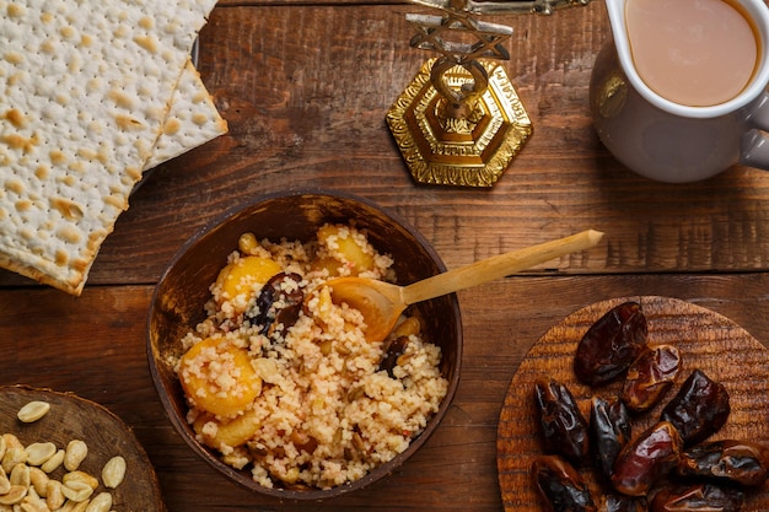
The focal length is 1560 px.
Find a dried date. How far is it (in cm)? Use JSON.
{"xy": [562, 421], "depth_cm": 68.4}
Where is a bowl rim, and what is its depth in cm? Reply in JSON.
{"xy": [241, 473], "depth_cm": 67.5}
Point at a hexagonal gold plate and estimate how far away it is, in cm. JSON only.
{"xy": [460, 136], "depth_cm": 73.9}
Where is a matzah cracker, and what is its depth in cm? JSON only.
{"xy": [187, 119], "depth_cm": 71.5}
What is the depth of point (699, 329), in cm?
71.3
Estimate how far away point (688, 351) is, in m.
0.712
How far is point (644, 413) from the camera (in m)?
0.703
